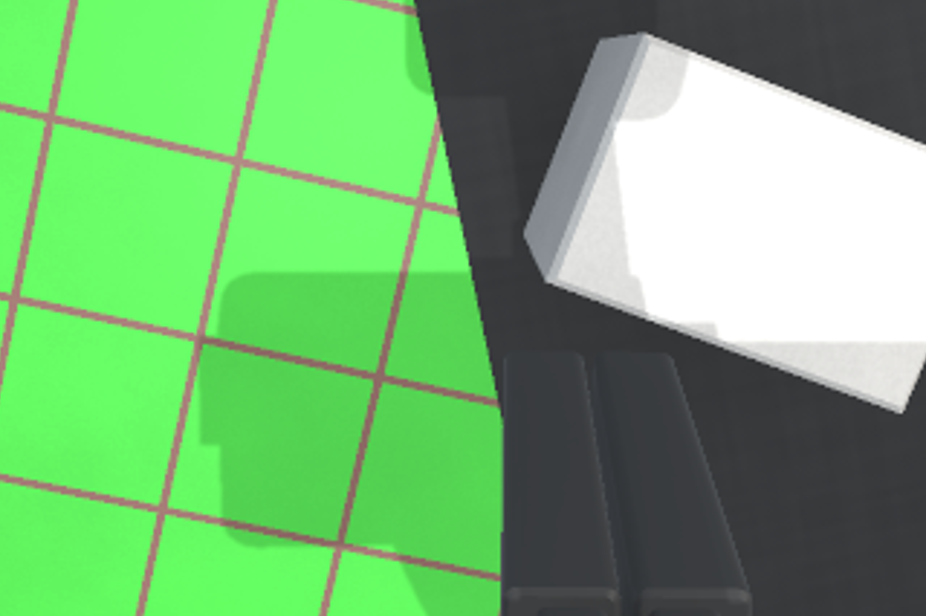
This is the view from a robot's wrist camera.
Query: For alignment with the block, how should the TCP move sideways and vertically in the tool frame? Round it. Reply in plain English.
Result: Jog 1 in right and 1 in up.
